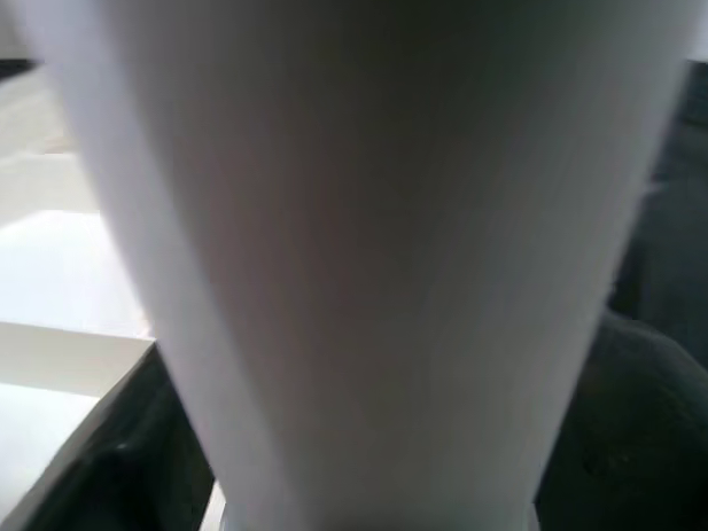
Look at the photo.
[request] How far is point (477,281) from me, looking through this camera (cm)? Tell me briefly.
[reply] The range from the camera to point (477,281) is 5.1 centimetres.
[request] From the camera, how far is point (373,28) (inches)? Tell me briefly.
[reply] The depth of point (373,28) is 1.6 inches.
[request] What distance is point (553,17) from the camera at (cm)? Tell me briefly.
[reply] The estimated depth of point (553,17) from the camera is 3.9 centimetres.
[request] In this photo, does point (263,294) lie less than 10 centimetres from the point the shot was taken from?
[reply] Yes.
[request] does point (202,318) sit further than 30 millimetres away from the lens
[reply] Yes.
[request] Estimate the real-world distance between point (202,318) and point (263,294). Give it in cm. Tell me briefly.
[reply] Straight-line distance, point (202,318) to point (263,294): 1.1 centimetres.
